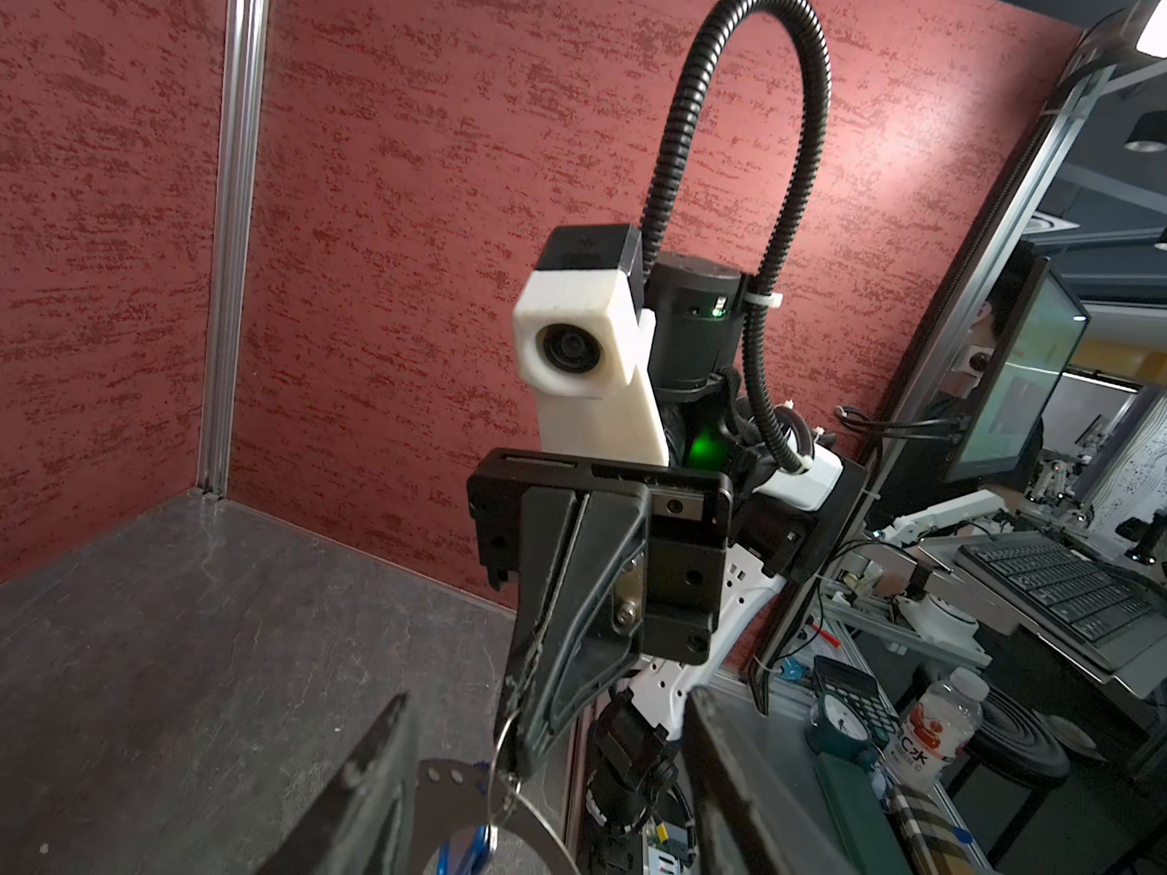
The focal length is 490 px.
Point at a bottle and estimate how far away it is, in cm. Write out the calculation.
Pixel: (943, 721)
Edges: (896, 780), (976, 675)
Apparent size = sqrt((976 - 896)**2 + (780 - 675)**2) = 132 px
Actual size ~ 18.1 cm
Depth = focal length * actual size / apparent size = 490 * 18.1 / 132 = 67.2 cm
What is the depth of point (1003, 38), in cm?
57.4
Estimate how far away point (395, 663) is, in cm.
66.6
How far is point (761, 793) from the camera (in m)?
0.068
